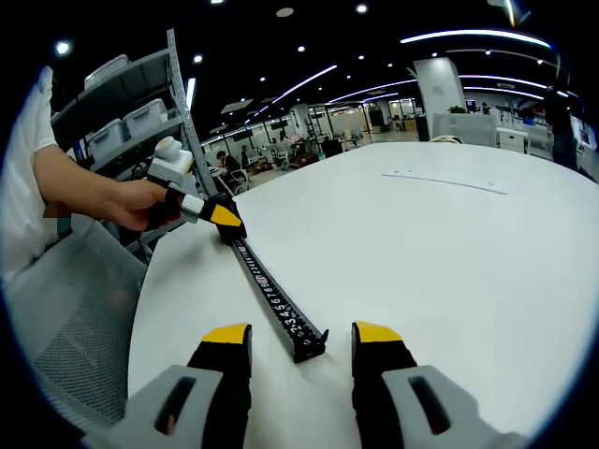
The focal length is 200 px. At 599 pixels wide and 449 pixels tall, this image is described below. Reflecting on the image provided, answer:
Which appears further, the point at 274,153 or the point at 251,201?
the point at 274,153

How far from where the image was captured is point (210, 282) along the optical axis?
0.24m

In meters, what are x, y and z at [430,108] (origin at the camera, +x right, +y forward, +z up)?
(3.206, 3.504, 3.072)

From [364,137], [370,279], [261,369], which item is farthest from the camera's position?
[364,137]

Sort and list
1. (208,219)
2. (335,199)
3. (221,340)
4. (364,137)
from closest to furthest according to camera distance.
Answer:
1. (221,340)
2. (208,219)
3. (335,199)
4. (364,137)

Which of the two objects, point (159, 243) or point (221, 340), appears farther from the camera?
point (159, 243)

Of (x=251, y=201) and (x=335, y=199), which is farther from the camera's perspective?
(x=251, y=201)

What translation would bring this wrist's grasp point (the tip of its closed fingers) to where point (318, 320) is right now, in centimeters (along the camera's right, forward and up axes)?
(0.9, 2.5, -1.2)

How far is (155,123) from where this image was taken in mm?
824

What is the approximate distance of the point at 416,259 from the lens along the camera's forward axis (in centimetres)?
17.3

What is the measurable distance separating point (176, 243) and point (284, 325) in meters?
0.44

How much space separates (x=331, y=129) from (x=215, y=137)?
11.487 feet

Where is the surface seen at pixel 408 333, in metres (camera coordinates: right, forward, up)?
(0.075, 0.113, -0.073)

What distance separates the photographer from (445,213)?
22.2 cm

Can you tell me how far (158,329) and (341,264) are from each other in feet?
0.78

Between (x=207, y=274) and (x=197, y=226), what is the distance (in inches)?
11.72

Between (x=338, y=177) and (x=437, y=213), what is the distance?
32.4 cm

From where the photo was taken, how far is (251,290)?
0.677ft

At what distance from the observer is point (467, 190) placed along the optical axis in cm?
25.8

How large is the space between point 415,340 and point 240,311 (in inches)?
6.32

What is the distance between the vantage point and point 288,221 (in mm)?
346

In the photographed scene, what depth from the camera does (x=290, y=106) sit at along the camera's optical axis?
5285 mm

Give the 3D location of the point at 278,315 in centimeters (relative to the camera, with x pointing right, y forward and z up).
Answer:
(-2.0, 14.8, -6.8)

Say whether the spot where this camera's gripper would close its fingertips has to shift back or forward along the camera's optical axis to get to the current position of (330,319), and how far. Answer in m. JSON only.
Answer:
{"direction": "forward", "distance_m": 0.022}

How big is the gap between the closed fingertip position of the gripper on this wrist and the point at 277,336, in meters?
0.04

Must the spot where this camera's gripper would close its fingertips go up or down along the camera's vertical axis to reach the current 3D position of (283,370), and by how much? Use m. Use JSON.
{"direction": "down", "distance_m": 0.039}

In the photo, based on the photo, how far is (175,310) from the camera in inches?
7.98
